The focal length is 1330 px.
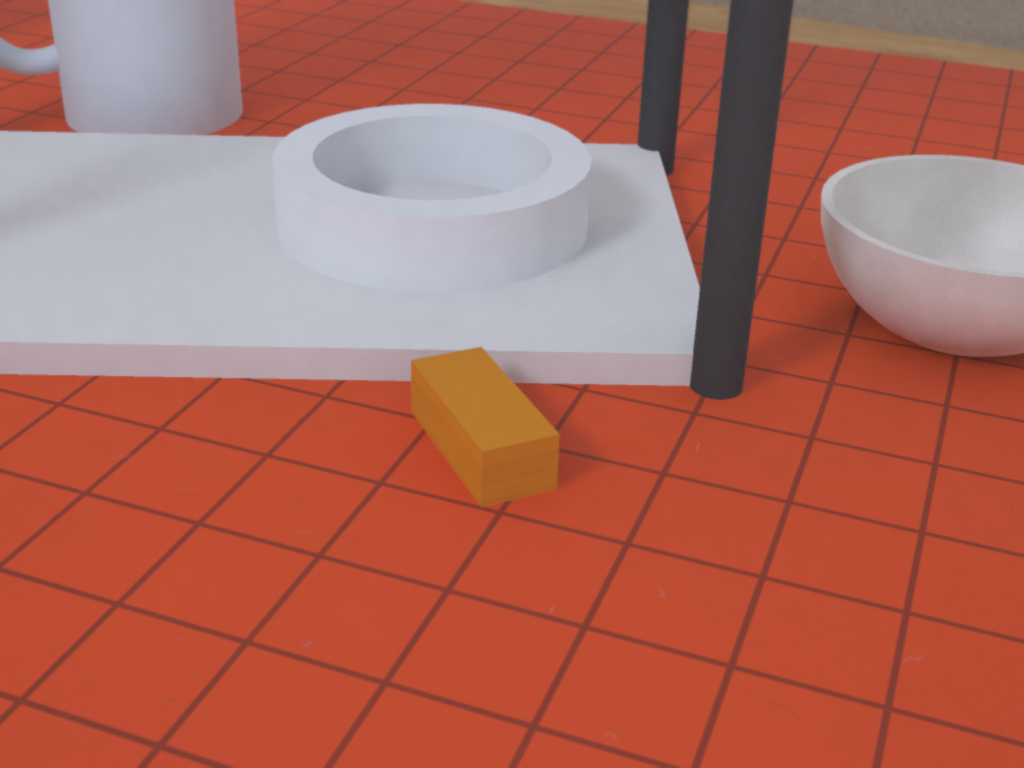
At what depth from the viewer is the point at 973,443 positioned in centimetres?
34.6

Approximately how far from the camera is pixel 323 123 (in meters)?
0.447

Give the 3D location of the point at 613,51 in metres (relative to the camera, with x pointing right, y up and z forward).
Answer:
(0.050, 0.162, 0.650)

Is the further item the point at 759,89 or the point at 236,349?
the point at 236,349

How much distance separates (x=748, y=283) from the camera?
34.6 centimetres

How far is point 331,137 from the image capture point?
17.24 inches

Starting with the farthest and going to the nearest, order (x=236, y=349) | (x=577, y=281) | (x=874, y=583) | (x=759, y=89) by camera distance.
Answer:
(x=577, y=281), (x=236, y=349), (x=759, y=89), (x=874, y=583)

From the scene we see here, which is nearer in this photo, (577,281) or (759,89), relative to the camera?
(759,89)

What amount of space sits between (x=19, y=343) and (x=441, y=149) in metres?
0.165

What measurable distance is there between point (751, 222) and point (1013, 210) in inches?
5.11

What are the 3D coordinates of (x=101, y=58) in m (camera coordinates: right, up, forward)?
(-0.157, 0.124, 0.508)

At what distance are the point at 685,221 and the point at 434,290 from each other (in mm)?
118

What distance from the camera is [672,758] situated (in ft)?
0.814

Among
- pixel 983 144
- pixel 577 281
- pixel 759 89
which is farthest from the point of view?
pixel 983 144

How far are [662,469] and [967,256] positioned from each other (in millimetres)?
155

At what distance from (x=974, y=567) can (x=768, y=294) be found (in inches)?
5.51

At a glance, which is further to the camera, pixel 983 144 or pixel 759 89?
pixel 983 144

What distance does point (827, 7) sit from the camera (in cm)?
336.9

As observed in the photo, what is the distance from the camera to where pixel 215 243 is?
41.9 cm

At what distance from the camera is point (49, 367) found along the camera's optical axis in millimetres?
364

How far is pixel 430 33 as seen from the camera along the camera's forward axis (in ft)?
2.195

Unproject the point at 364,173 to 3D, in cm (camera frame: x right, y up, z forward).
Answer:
(-5.1, 7.2, 45.7)

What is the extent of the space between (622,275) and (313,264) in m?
0.094
